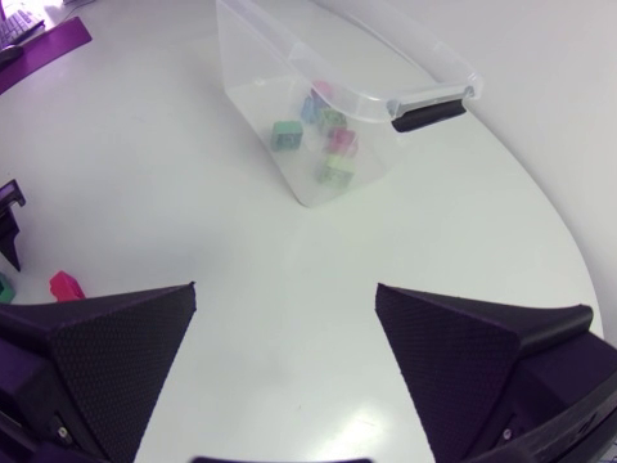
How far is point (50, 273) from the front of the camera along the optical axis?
0.713 ft

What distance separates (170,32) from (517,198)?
2.412 ft

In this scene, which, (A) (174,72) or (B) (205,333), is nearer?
(B) (205,333)

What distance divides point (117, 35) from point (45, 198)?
1.352 ft

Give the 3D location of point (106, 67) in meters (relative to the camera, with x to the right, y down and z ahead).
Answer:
(-0.350, -0.284, 0.359)

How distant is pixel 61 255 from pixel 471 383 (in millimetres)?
347

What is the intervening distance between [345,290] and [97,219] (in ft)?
0.906

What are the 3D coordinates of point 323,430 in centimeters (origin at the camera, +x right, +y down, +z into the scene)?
(1.7, 18.3, 22.4)

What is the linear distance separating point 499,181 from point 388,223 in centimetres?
27.6

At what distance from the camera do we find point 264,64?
0.237 m

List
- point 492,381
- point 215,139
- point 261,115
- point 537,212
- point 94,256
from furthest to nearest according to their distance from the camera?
point 537,212, point 215,139, point 261,115, point 94,256, point 492,381

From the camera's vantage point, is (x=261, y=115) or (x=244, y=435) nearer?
(x=244, y=435)

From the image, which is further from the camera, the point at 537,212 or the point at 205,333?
the point at 537,212

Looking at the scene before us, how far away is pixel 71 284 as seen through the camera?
7.93 inches

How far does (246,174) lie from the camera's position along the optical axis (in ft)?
1.060

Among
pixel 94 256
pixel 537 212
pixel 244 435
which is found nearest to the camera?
pixel 244 435

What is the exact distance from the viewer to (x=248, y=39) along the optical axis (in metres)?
0.233

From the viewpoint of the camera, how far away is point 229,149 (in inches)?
13.11

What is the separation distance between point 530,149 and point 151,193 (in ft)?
2.230

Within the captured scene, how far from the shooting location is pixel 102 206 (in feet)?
0.866

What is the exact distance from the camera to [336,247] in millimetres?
308

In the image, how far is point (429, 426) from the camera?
6.5 centimetres

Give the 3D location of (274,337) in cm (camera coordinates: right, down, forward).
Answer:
(-3.0, 9.7, 25.4)
